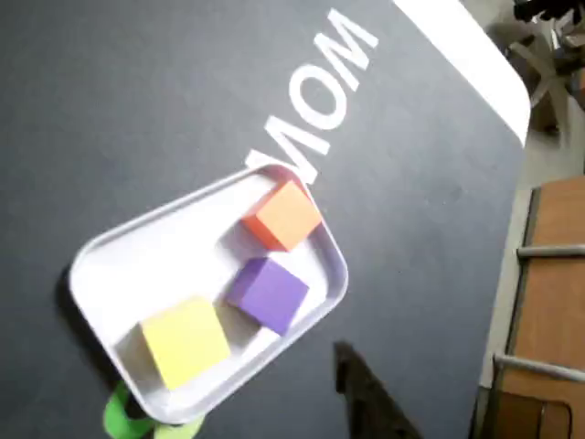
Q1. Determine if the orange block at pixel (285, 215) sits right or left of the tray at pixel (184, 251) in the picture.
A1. right

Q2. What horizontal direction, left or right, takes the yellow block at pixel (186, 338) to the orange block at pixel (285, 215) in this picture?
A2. right

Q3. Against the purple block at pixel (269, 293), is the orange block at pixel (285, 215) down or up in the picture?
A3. up

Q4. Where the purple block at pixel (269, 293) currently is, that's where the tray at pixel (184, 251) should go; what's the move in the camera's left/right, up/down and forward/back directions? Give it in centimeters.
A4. 3.7 cm right, 1.7 cm down, 0.3 cm back

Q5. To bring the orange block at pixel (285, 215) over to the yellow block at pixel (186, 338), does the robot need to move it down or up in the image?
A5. down

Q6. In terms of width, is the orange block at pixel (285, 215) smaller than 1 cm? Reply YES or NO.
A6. NO

